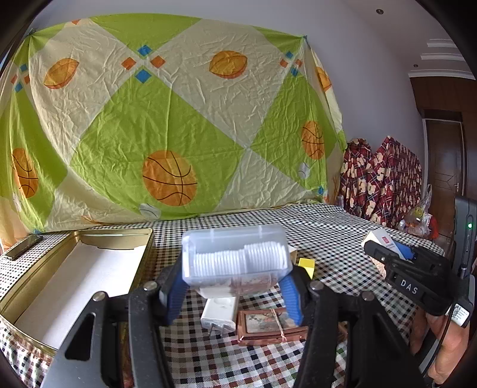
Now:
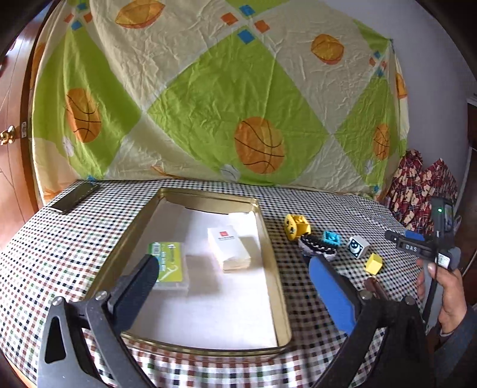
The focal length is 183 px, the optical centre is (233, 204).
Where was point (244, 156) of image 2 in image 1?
[155, 191]
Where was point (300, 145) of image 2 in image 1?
[212, 167]
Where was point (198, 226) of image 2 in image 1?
[100, 264]
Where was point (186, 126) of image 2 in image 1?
[100, 173]
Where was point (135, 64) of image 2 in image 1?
[57, 122]
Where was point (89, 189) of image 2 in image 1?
[34, 240]
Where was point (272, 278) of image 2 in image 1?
hidden
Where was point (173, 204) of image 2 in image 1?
[87, 245]
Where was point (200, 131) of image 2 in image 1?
[112, 175]
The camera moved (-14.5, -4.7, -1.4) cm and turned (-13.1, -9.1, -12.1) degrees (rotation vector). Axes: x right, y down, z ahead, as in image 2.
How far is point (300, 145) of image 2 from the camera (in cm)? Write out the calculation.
Same point in image 1: (212, 167)
Lens distortion: too large to triangulate
Depth by eye ≈ 50.0 cm
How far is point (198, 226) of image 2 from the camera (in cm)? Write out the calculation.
Same point in image 1: (100, 264)
Lens distortion: too large to triangulate
Depth by eye ≈ 32.7 cm
